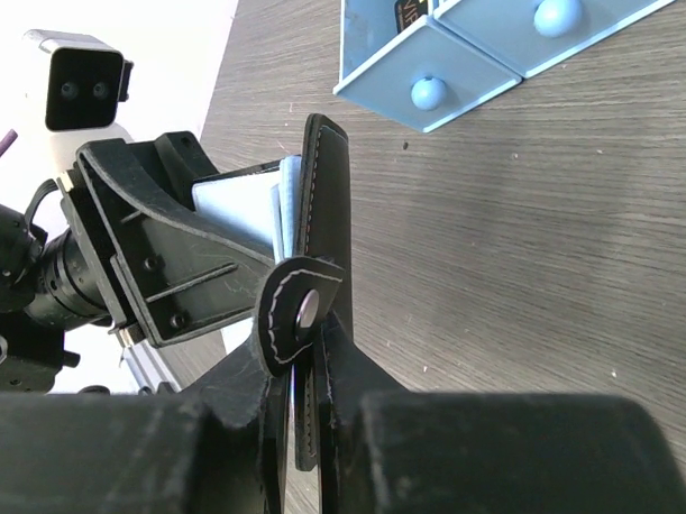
the camera and the surface at (677,20) less than 12cm apart?
=> no
In terms of depth, which comes first from the camera: the surface at (238,383) or the surface at (316,88)?
=> surface at (238,383)
Depth check: is the surface at (457,422) in front of the surface at (495,19) from the camera's point of view?
=> yes
Report the depth value at the surface at (280,328). (Unit: cm) Just the number.
=> 9.7
Is the surface at (584,320) more distant from the camera than 10cm?
=> yes
Please compute the straight-line distance between the surface at (495,19) and the surface at (677,20). (Unit: cm) Just the number.
=> 7.6
how far is it the surface at (584,320) to the surface at (238,383)
(Unit: cm) Just the number.
=> 19.0
